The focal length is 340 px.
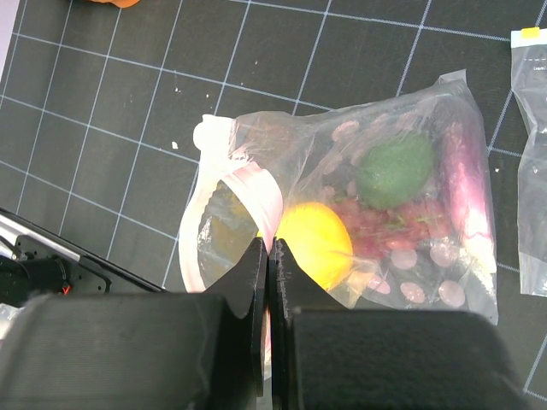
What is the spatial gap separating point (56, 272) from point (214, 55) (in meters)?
0.384

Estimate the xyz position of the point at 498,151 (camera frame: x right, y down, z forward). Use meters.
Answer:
(0.225, -0.053, 0.333)

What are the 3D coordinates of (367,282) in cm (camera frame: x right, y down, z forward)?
(10.0, 8.5, 36.4)

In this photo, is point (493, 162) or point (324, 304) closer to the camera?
point (324, 304)

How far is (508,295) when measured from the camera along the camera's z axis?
328mm

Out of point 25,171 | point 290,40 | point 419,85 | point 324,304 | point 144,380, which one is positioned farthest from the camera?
point 25,171

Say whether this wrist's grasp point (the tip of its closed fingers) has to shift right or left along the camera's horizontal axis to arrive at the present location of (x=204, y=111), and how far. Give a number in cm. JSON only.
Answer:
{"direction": "left", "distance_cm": 9.0}

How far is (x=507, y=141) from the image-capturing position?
0.330 m

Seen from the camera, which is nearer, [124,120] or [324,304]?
[324,304]

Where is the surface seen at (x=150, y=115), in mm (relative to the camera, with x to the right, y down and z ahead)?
(-175, -126, 471)

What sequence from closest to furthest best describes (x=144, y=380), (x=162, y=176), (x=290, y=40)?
(x=144, y=380)
(x=290, y=40)
(x=162, y=176)

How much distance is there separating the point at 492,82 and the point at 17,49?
0.711 metres

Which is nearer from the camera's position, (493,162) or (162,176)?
(493,162)

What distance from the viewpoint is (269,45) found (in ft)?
1.362

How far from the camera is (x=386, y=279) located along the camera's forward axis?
1.182 feet

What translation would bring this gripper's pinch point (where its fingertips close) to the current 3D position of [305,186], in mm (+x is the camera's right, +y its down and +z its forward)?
(37, -38, 222)

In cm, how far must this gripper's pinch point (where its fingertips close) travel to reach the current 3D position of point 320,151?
25.2

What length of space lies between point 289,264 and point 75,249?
0.515 meters

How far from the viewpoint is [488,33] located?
1.108ft

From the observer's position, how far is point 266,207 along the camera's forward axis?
142mm

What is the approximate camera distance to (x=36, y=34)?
0.550m

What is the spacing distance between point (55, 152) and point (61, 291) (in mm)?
219

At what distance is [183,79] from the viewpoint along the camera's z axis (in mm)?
455

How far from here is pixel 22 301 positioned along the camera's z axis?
0.434m

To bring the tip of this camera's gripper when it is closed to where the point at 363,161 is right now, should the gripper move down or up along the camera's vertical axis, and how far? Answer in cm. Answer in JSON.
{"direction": "up", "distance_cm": 6.6}

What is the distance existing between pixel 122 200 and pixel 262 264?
1.430ft

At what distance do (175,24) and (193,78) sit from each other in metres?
0.085
